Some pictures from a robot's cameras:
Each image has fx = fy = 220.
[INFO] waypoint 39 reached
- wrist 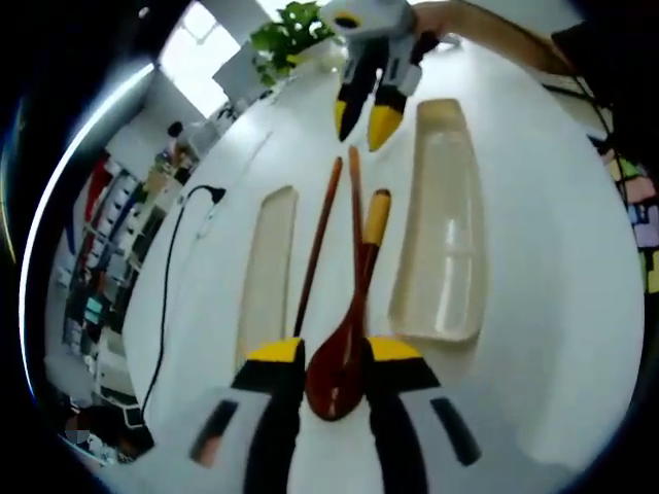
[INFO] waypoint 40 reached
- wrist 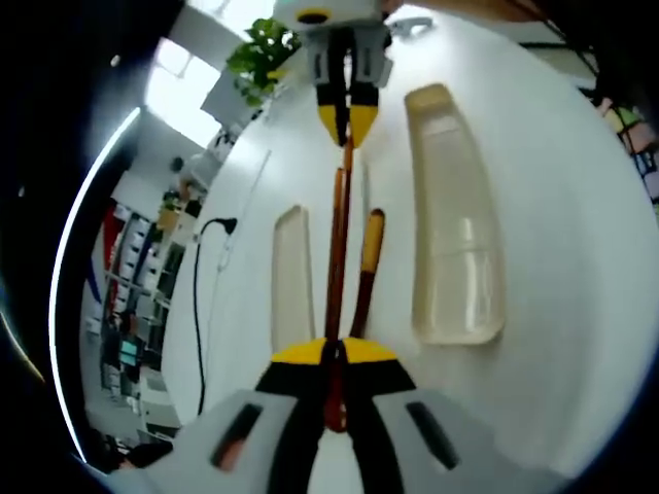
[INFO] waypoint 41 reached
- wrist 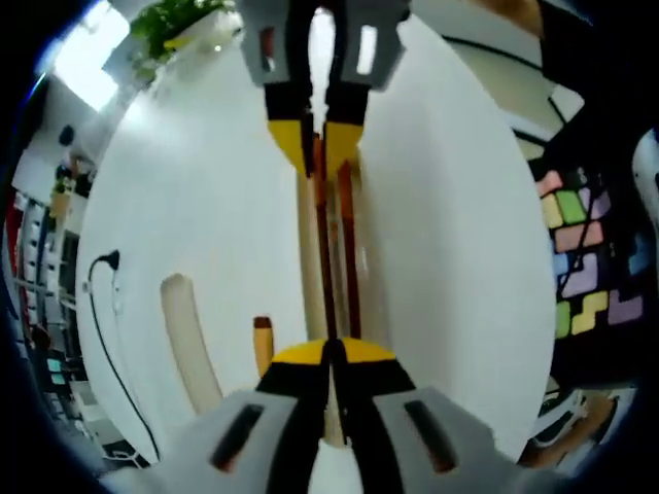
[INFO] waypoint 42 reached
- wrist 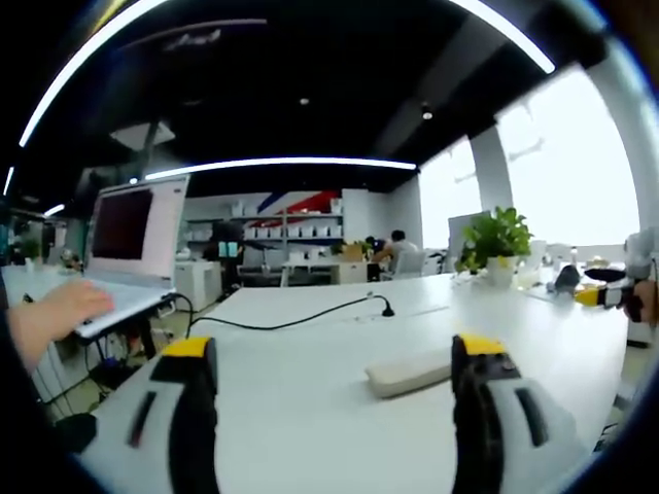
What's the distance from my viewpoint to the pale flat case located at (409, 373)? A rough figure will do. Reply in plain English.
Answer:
From where the picture was taken, the pale flat case located at (409, 373) is about 23 cm away.
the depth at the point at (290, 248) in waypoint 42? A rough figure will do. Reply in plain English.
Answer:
From the look of it, the point at (290, 248) in waypoint 42 is 499 cm from the camera.
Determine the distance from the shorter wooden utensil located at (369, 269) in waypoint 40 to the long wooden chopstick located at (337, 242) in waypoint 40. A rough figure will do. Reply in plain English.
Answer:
In the real scene, the shorter wooden utensil located at (369, 269) in waypoint 40 and the long wooden chopstick located at (337, 242) in waypoint 40 are separated by 4 cm, point to point.
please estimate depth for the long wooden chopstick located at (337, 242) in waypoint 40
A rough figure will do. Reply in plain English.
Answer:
From the look of it, the long wooden chopstick located at (337, 242) in waypoint 40 is 19 cm from the camera.
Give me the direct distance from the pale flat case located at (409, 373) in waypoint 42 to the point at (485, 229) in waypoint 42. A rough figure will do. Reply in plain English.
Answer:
The estimated distance from the point at (485, 229) in waypoint 42 to the pale flat case located at (409, 373) in waypoint 42 is 86 cm.
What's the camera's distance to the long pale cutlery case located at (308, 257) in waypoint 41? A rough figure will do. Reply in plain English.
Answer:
From where the picture was taken, the long pale cutlery case located at (308, 257) in waypoint 41 is about 16 cm away.
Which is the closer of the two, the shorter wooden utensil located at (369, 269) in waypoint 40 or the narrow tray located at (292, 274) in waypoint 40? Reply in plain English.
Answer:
When the shorter wooden utensil located at (369, 269) in waypoint 40 and the narrow tray located at (292, 274) in waypoint 40 are compared by distance to the camera, the closer is the shorter wooden utensil.
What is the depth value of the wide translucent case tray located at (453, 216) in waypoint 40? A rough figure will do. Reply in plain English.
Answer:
From the lens, the wide translucent case tray located at (453, 216) in waypoint 40 is about 13 cm away.
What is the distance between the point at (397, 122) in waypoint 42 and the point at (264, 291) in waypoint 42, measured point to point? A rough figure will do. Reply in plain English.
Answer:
The vector from the point at (397, 122) in waypoint 42 to the point at (264, 291) in waypoint 42 has a length of 309 cm.
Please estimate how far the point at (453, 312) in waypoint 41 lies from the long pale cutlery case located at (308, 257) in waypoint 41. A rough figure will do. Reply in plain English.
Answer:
Going straight from the point at (453, 312) in waypoint 41 to the long pale cutlery case located at (308, 257) in waypoint 41 covers 12 cm.
